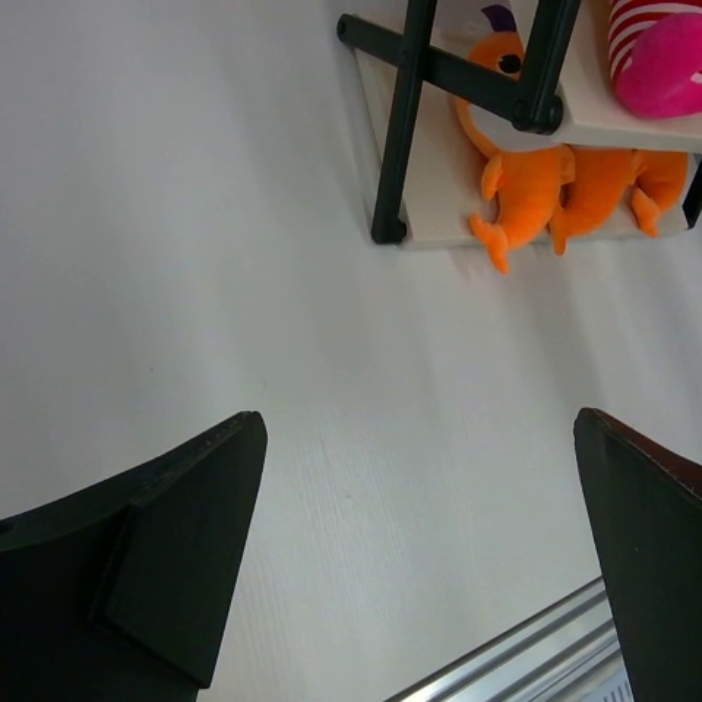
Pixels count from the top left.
**The distance from the gripper fingertips to the hot-pink stuffed toy located at x=672, y=66 is what?**
31.7 centimetres

